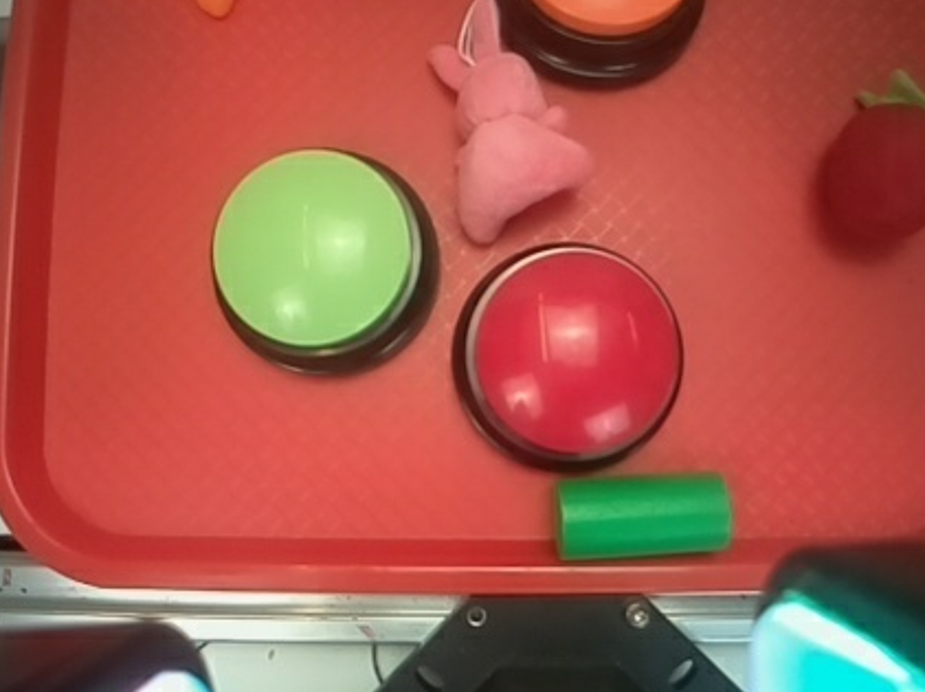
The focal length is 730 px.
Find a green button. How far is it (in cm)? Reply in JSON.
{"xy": [315, 251], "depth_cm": 24.9}
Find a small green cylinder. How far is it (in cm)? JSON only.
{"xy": [647, 515], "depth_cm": 25.9}
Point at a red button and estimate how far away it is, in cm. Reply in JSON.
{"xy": [570, 348], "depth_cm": 24.9}
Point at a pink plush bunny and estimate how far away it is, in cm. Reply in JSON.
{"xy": [506, 141], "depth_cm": 24.7}
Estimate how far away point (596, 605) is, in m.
0.27
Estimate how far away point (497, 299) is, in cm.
25.4
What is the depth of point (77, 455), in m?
0.28
